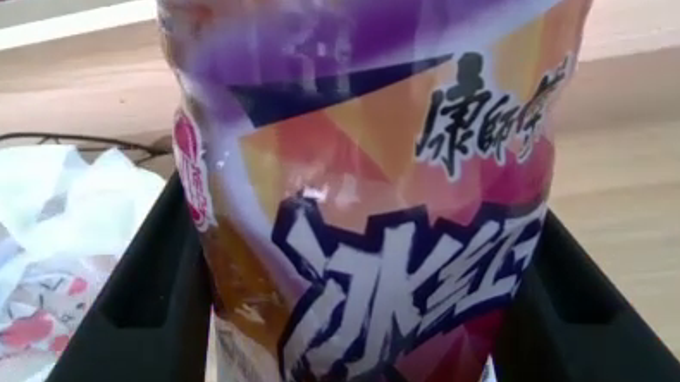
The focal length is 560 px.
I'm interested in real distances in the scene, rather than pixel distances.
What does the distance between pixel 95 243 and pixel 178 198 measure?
11.69 inches

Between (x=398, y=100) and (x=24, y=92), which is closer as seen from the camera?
(x=398, y=100)

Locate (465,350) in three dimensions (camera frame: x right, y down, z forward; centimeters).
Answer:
(1.9, 2.4, 8.6)

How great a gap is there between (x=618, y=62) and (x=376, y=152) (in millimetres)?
573

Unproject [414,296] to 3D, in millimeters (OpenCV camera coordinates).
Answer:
(10, 14, 76)

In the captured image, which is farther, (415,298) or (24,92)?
(24,92)

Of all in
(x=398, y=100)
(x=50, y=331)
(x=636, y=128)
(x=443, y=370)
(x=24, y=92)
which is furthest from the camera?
(x=24, y=92)

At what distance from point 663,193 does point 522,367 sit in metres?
0.383

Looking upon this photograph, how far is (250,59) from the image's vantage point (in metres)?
0.060

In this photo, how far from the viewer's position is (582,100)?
0.524m

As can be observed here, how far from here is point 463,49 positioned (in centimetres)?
6.0

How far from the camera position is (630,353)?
77mm

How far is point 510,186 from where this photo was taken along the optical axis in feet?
0.239

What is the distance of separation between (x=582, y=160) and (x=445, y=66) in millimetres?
434

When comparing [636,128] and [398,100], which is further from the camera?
[636,128]

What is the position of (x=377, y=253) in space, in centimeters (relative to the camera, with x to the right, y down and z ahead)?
(0.5, 0.8, 7.1)

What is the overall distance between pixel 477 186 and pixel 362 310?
2.2cm

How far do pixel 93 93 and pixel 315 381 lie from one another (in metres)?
0.620

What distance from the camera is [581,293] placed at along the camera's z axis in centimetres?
8.9

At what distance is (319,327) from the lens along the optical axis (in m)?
0.078

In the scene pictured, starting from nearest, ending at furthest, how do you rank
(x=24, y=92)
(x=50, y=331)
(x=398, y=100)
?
(x=398, y=100), (x=50, y=331), (x=24, y=92)

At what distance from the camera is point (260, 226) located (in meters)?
0.072

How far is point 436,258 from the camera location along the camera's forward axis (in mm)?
74
